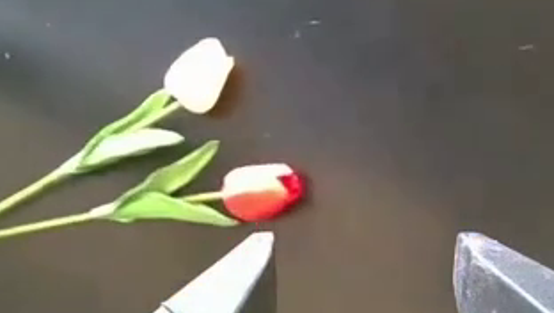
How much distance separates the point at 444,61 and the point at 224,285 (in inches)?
11.77

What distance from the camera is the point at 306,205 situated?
36.7cm

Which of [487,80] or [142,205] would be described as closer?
[487,80]

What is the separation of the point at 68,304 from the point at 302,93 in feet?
0.739

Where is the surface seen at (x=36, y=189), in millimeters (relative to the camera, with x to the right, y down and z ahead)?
(-177, 24, 441)

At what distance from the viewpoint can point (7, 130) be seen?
1.525 ft

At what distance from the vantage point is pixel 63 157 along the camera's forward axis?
17.39 inches

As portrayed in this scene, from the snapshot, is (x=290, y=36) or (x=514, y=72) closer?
(x=514, y=72)

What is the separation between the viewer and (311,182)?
0.368 meters

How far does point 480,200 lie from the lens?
32.9 cm

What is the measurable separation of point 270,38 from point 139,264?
179 millimetres

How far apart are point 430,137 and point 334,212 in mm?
75

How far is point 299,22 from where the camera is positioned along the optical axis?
387mm

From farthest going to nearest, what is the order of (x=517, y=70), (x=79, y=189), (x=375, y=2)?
(x=79, y=189)
(x=375, y=2)
(x=517, y=70)

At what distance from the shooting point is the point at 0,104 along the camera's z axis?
472mm

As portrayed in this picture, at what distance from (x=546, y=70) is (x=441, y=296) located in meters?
0.145

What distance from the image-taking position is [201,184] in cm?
39.6

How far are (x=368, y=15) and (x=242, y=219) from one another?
0.506 feet

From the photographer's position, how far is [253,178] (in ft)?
1.160

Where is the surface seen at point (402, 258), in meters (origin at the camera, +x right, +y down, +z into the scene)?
(0.076, 0.061, 0.341)

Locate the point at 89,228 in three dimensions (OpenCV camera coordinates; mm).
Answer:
(-133, 52, 424)

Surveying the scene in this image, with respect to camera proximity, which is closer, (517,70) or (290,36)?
(517,70)

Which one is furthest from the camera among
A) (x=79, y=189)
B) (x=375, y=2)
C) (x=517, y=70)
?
(x=79, y=189)
